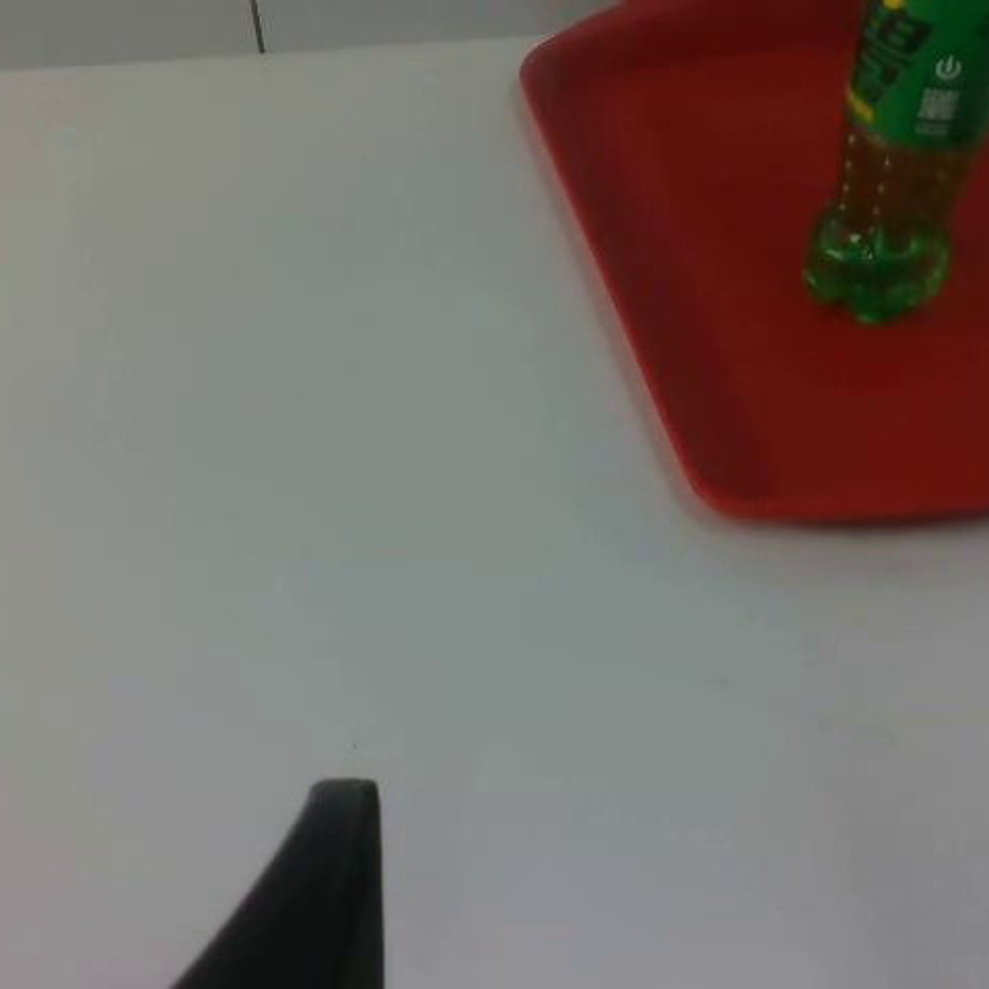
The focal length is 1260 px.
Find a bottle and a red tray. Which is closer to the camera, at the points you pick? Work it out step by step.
Bottle: at (934, 60), depth ≈ 45.6 cm
Red tray: at (687, 118), depth ≈ 66.9 cm
Depths: 45.6 < 66.9
Closer: bottle
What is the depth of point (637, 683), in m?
0.451
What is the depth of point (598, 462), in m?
0.519
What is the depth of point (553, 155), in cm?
63.0
